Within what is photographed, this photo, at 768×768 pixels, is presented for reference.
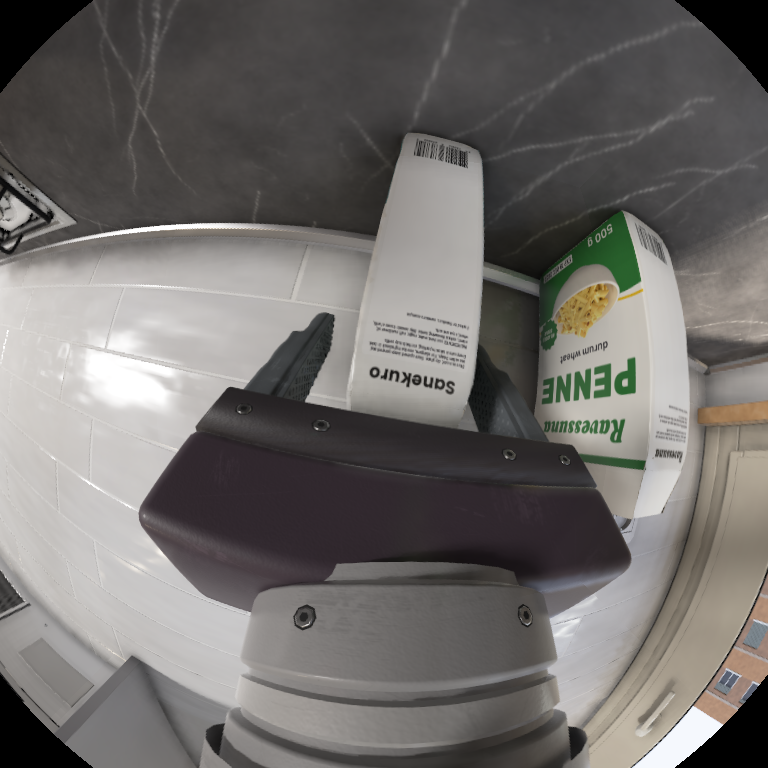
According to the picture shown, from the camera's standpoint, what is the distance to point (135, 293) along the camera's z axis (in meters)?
0.221

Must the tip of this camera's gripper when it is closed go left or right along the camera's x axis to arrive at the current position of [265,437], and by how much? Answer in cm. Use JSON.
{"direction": "left", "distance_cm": 3.7}

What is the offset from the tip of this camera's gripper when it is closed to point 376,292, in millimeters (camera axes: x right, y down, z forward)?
(-12, -8, -80)

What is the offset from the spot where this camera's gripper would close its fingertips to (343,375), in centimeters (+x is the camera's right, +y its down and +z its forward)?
(-4.2, 1.9, 4.7)

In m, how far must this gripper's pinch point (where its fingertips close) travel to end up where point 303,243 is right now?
0.146

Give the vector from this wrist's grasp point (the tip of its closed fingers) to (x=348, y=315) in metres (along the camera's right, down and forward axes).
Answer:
(-0.039, -0.032, 0.053)

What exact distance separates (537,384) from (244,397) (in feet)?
0.818

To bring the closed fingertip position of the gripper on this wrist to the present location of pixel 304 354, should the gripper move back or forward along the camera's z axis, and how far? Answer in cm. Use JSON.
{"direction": "back", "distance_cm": 6.1}

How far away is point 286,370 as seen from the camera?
0.351 ft

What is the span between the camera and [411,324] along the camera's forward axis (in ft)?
0.338

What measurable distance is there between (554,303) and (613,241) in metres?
0.079

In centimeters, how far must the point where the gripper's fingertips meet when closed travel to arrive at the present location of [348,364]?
6.2

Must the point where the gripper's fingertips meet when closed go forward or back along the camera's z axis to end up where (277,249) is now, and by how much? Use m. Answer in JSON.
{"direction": "forward", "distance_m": 0.055}

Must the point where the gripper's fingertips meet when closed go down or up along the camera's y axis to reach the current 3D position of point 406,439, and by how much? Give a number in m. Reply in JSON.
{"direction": "down", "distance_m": 0.039}

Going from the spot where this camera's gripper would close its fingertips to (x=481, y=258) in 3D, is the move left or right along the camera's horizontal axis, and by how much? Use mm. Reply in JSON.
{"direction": "right", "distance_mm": 31}

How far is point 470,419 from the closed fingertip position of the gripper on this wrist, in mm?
98

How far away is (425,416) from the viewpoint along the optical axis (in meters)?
0.101

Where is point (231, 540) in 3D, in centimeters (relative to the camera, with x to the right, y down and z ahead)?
(-2.5, 2.6, 3.8)

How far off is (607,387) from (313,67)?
240 millimetres

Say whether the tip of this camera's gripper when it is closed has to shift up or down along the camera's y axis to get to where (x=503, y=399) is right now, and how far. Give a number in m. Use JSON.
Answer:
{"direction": "down", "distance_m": 0.032}
